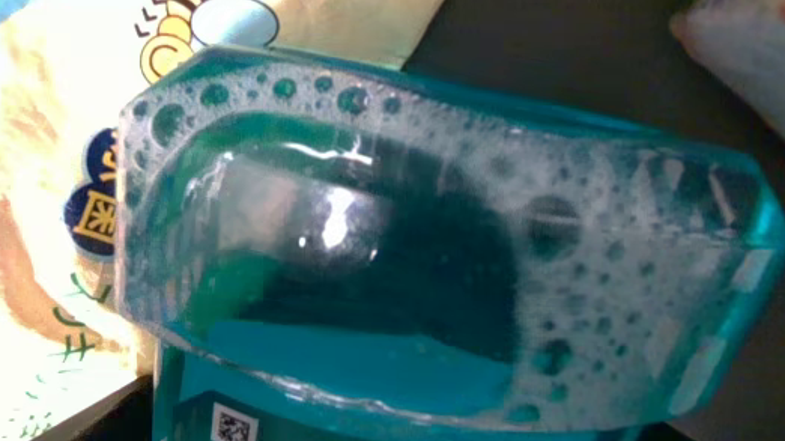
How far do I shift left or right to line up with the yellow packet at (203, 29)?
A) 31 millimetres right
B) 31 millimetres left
B) 31 millimetres left
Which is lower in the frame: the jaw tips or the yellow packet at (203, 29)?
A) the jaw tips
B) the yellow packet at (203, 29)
A) the jaw tips
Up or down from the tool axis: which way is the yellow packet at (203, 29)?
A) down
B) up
B) up
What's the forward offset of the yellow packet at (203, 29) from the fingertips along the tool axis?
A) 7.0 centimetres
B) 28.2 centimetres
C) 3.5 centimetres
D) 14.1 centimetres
C) 3.5 centimetres
